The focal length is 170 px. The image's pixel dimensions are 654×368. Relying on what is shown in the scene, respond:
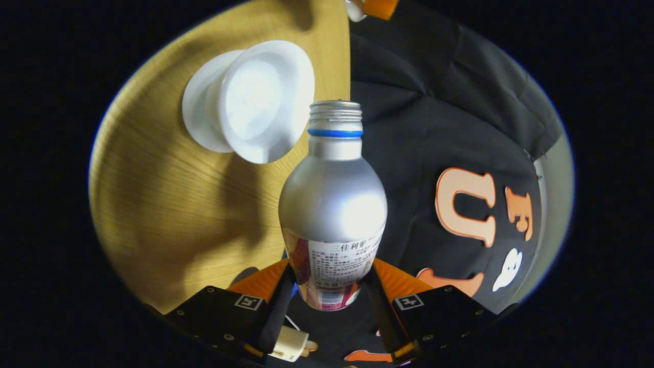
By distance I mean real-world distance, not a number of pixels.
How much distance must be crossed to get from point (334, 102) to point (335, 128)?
0.60 inches

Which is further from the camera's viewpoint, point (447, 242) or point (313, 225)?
point (447, 242)

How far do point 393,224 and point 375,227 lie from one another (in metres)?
0.416

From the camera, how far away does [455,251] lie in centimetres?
35.7

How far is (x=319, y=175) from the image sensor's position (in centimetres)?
7.6

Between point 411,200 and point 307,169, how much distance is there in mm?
447

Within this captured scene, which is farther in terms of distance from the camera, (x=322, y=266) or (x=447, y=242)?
(x=447, y=242)

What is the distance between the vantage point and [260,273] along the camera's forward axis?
4.09 inches

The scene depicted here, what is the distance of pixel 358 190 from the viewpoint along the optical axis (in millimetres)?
75

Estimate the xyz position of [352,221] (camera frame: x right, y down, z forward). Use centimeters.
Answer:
(1.1, 1.7, 7.3)

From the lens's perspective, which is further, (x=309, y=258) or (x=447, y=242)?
(x=447, y=242)

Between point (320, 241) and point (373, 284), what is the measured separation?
0.222 ft

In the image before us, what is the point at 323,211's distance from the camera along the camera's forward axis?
0.072 metres

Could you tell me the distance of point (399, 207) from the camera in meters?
0.449

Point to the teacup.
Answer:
(258, 99)

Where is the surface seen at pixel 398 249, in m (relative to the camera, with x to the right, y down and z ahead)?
(0.206, 0.205, 0.420)

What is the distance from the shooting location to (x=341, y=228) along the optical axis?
2.86 inches

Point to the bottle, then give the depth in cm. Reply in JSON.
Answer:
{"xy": [333, 205], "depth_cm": 7.2}

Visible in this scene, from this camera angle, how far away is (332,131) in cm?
7.2
